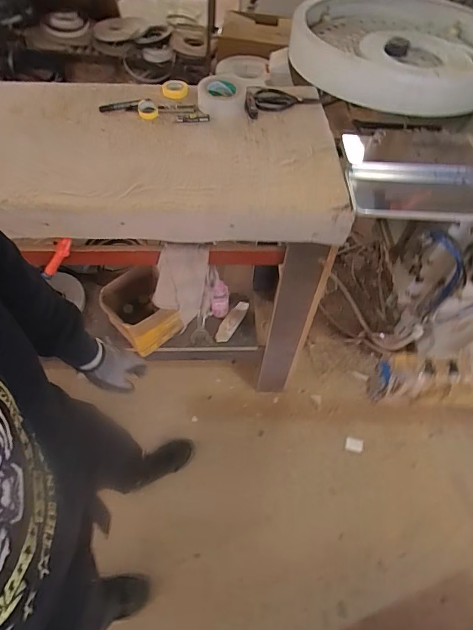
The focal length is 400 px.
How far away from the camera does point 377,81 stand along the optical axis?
3.268 feet

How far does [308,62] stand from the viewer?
1068 millimetres

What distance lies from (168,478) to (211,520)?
8.01 inches

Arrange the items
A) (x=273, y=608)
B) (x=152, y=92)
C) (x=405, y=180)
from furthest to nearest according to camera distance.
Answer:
(x=273, y=608) > (x=152, y=92) > (x=405, y=180)

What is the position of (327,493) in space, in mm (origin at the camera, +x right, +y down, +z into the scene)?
(319, 621, 1450)

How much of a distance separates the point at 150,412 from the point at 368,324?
1.022 meters

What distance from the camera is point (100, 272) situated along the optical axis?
1.439 metres

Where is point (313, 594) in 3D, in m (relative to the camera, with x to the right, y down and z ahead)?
(0.235, 0.851, 1.282)

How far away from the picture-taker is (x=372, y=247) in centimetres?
186.9

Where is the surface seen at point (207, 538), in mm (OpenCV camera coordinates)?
(-95, 732, 1368)

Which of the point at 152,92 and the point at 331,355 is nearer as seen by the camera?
the point at 152,92

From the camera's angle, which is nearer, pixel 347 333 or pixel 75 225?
pixel 75 225

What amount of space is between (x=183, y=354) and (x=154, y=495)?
0.515 meters

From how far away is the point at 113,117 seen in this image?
957 millimetres

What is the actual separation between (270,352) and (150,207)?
27.28 inches

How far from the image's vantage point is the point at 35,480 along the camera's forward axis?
0.366 metres

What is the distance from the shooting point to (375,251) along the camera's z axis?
6.110ft

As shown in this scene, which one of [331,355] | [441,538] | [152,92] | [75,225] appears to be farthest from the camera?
[331,355]

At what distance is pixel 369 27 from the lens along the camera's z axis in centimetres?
137.9

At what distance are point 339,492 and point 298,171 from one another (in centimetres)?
112.1

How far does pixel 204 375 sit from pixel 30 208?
1.009 meters

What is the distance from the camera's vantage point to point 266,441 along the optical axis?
1.517 meters
